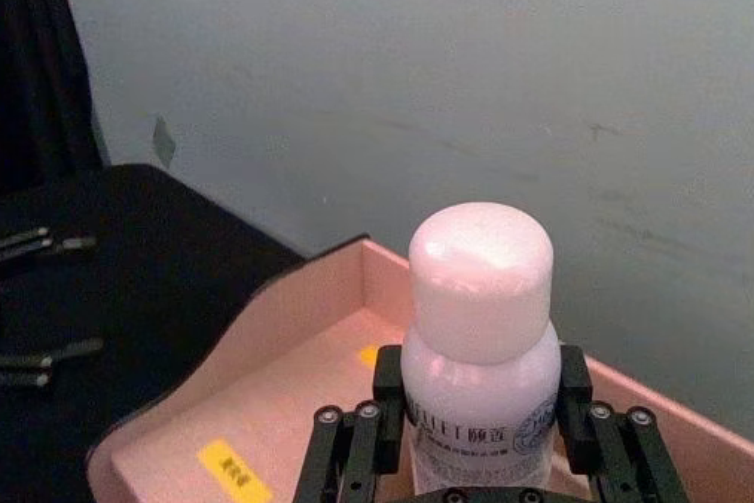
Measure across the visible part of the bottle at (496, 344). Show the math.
True size ≈ 3.8 cm
Endpoints: (402, 350), (558, 341)
Size in the image = √((558 - 402)² + (350 - 341)²) = 156 px
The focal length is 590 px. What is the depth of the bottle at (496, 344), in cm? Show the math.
Distance = focal length · true size / size in the image = 590 · 3.8 / 156 = 14.4 cm
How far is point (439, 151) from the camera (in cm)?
45.0
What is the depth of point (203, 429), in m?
0.312
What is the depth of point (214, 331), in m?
0.514
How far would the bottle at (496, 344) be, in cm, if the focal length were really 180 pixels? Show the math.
Distance = focal length · true size / size in the image = 180 · 3.8 / 156 = 4.4 cm
